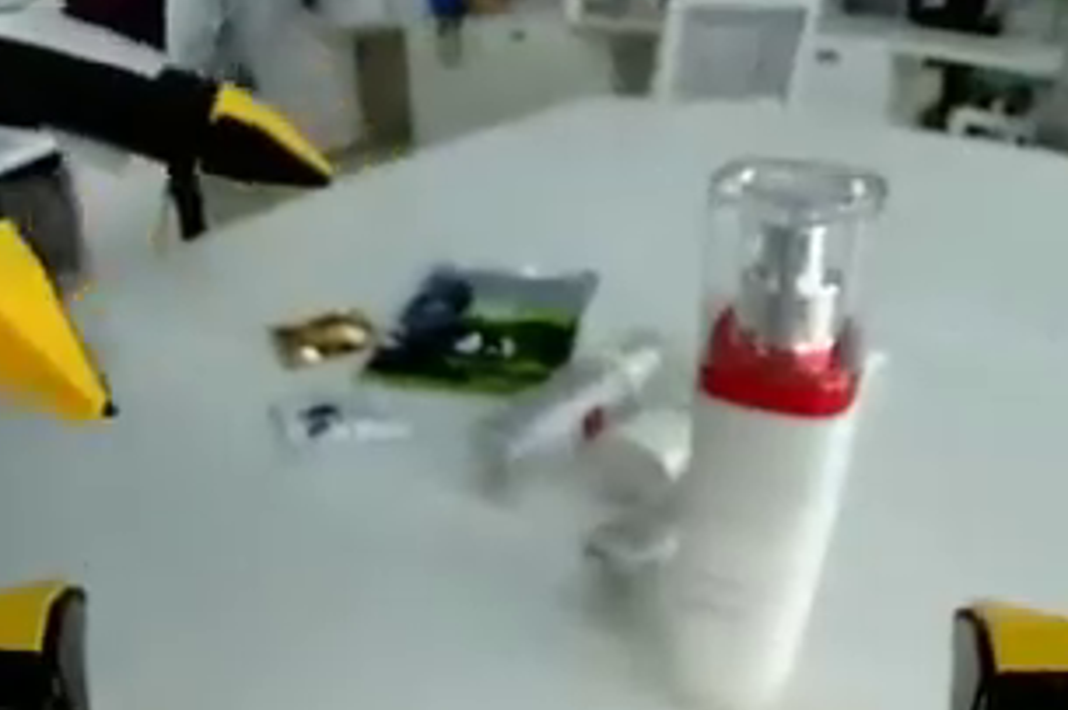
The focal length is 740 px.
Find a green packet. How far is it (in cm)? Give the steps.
Position in the image: (481, 334)
Edge pixels: (395, 328), (577, 333)
Span in pixels = √((577 − 395)² + (333 − 328)²) = 182 px
Actual span ≈ 11.3 cm
Depth = focal length × actual span ÷ span in pixels = 740 × 11.3 ÷ 182 = 45.9 cm
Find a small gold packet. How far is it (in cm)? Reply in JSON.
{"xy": [316, 337], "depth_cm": 45.5}
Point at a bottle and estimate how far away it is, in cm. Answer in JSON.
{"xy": [782, 355], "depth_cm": 15.7}
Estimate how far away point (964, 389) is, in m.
0.355
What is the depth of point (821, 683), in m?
0.205
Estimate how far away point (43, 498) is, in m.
0.303
